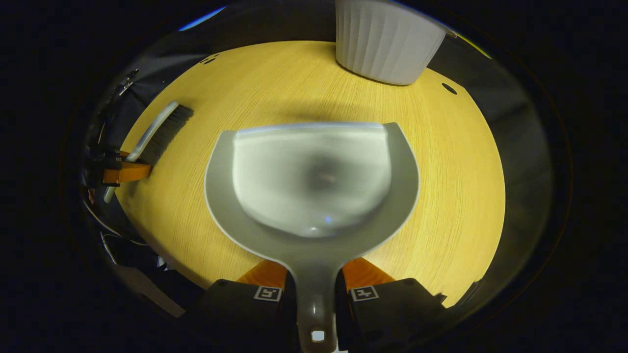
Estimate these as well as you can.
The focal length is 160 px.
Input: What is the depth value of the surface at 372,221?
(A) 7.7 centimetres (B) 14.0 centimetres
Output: (B)
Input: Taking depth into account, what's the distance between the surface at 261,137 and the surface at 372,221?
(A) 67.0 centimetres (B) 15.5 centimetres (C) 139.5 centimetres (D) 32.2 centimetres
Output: (B)
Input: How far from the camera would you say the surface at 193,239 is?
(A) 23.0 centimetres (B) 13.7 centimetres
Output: (B)
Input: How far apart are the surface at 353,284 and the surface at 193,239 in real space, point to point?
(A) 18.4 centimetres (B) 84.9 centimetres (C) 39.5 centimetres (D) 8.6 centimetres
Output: (A)
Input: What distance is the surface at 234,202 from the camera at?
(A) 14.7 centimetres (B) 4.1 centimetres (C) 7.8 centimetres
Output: (A)
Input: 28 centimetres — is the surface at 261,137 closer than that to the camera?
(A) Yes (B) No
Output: (A)
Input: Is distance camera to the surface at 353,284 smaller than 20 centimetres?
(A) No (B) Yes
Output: (B)
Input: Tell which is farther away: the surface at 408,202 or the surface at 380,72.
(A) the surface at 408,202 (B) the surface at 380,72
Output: (B)
